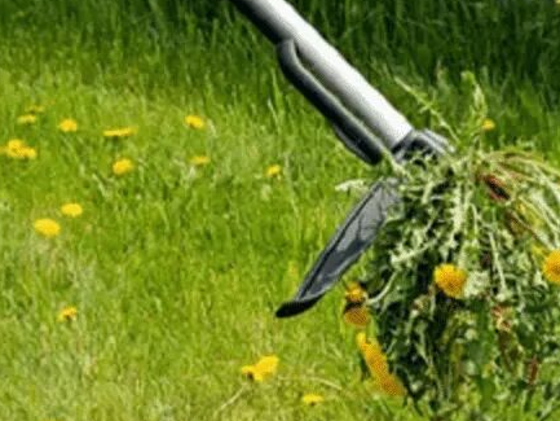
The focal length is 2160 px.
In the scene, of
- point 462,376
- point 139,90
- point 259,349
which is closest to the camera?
point 462,376

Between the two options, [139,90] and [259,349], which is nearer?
[259,349]

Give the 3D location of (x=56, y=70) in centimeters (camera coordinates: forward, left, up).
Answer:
(522, 54, 34)

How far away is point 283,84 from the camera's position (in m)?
4.86

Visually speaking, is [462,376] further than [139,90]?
No

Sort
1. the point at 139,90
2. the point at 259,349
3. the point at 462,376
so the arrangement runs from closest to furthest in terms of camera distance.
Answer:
the point at 462,376 → the point at 259,349 → the point at 139,90

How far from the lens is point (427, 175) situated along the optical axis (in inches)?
107

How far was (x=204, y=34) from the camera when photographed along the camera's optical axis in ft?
17.2

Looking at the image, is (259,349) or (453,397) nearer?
(453,397)

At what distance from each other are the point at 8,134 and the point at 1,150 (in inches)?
7.5

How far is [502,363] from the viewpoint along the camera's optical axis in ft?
9.12

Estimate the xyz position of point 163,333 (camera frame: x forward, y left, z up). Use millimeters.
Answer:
(3727, 200, -211)

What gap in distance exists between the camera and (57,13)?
5.46 metres

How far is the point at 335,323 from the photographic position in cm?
372

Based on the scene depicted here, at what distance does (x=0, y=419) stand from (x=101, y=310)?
435 millimetres

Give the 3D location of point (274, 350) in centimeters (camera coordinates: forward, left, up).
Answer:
(365, 1, -24)

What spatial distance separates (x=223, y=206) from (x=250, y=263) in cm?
31

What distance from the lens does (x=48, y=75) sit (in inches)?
202

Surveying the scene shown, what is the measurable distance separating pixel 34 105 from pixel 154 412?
5.17ft

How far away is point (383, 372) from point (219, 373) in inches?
30.8

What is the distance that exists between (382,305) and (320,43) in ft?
1.14

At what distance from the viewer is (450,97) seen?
15.3 ft

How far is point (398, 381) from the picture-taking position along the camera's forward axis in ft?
9.30
